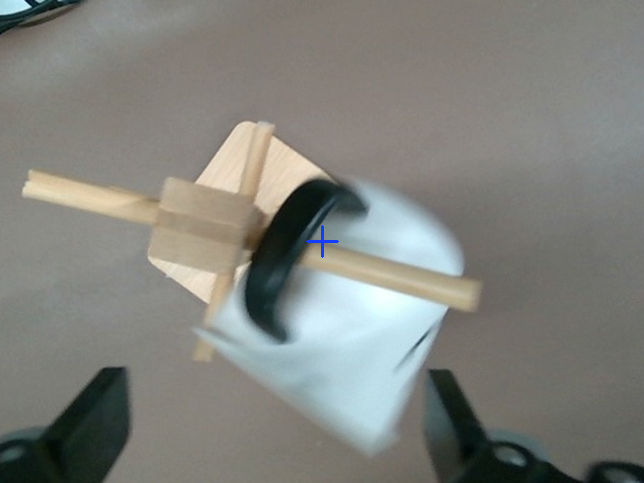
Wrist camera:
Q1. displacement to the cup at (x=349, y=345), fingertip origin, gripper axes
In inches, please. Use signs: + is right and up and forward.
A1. [+1.0, +0.1, +1.7]

